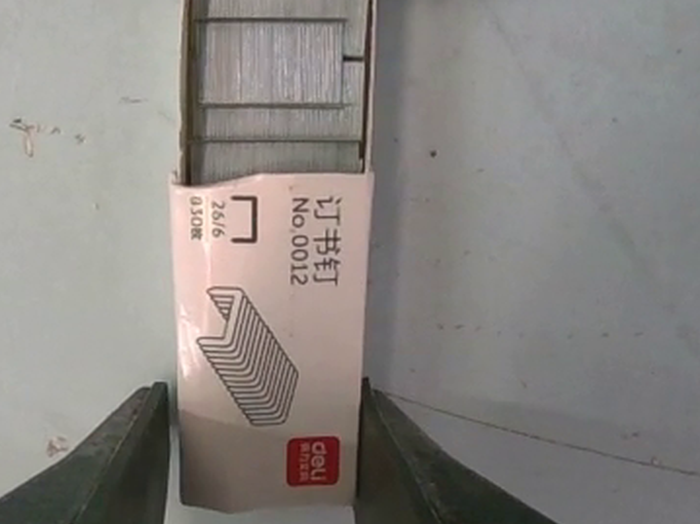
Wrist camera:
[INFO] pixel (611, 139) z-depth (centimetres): 14.3
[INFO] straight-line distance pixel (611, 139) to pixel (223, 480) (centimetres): 8.4
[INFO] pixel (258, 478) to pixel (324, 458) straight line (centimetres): 1.1
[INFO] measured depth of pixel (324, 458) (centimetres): 13.3
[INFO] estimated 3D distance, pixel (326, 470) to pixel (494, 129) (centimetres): 6.1
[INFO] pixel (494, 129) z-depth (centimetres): 14.1
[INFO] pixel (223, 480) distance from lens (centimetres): 13.2
